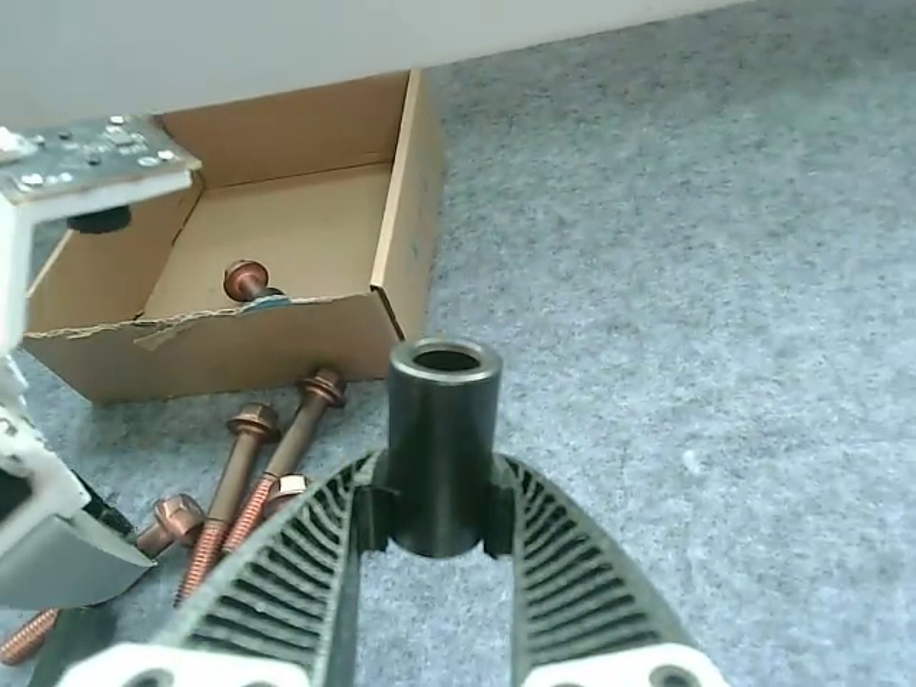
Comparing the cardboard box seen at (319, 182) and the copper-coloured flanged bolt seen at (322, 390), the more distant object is the cardboard box.
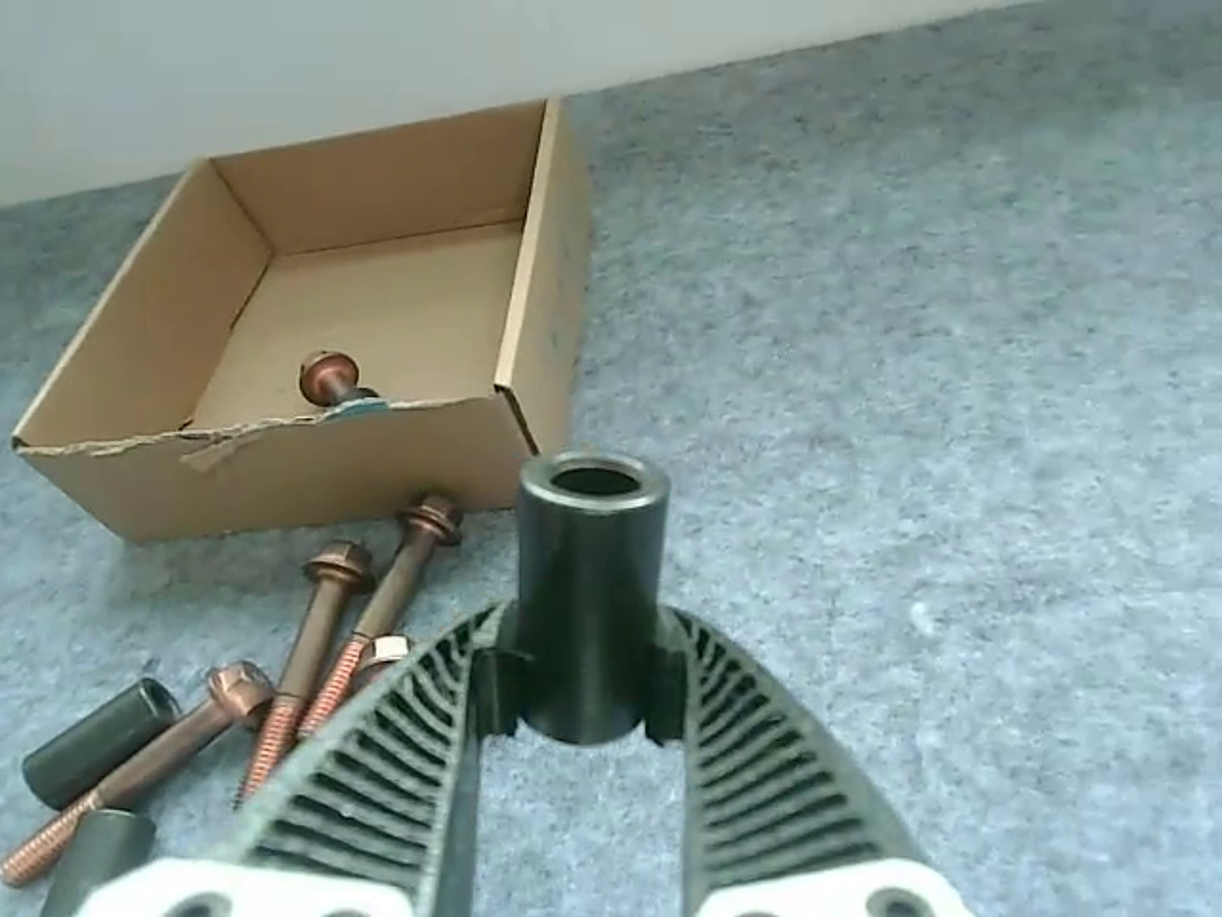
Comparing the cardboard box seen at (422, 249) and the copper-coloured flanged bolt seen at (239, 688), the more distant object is the cardboard box.
